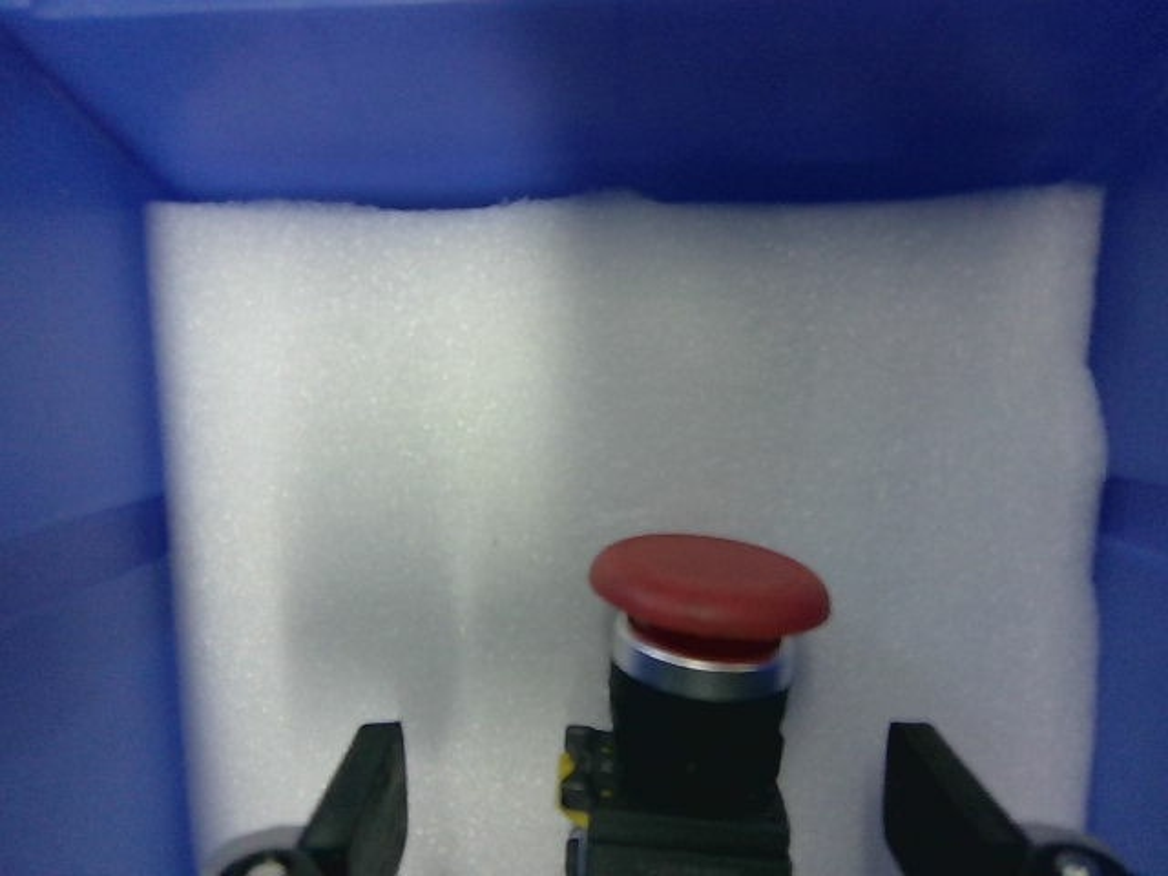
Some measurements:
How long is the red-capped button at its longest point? About 4 cm.
